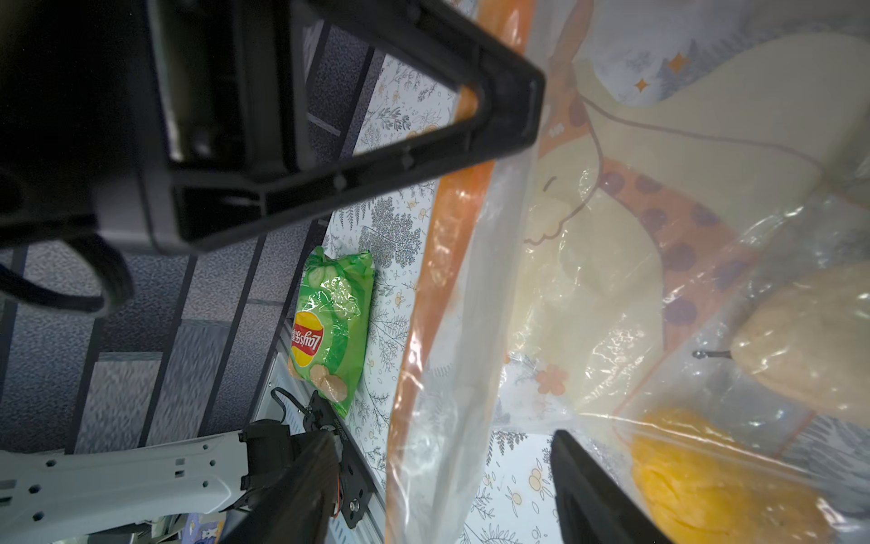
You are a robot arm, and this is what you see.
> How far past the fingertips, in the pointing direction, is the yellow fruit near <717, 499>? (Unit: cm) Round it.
4 cm
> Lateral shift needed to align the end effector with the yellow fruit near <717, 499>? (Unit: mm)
160 mm to the right
